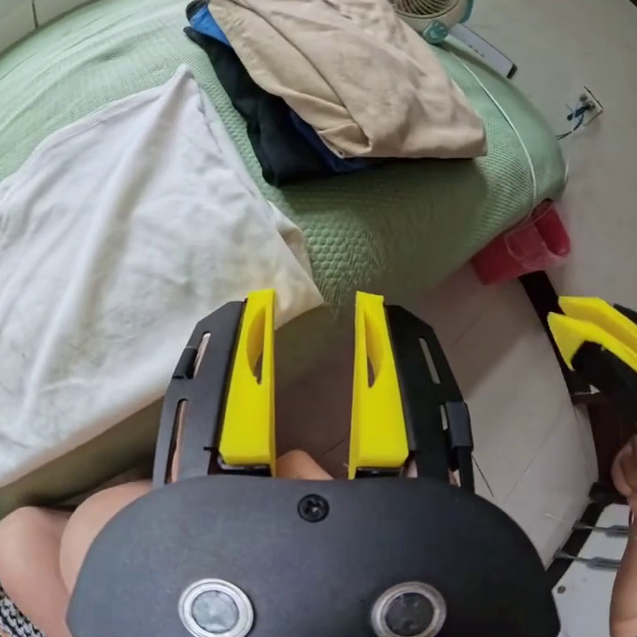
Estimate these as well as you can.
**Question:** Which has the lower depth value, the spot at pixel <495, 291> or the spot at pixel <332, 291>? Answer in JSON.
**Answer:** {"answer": "spot at pixel <332, 291>"}

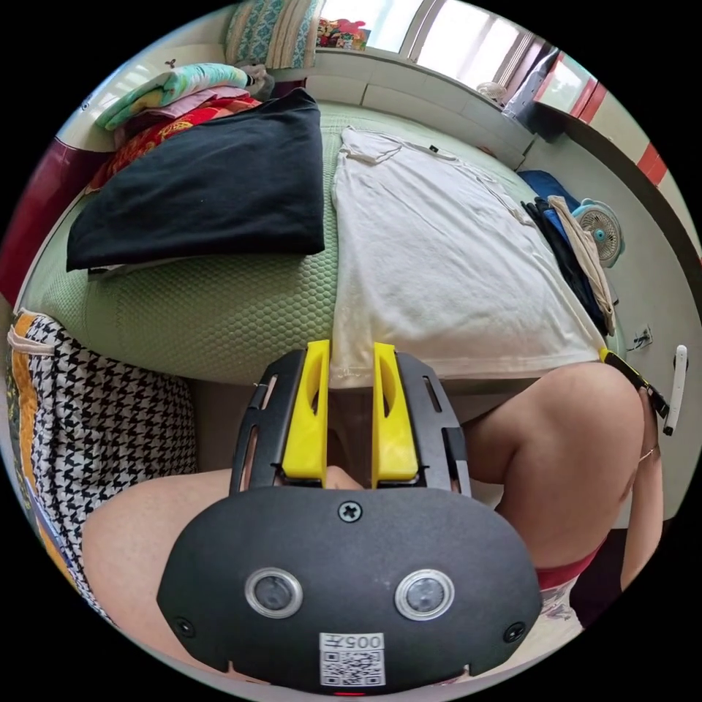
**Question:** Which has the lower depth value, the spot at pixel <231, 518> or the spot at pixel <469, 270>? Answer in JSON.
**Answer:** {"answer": "spot at pixel <231, 518>"}

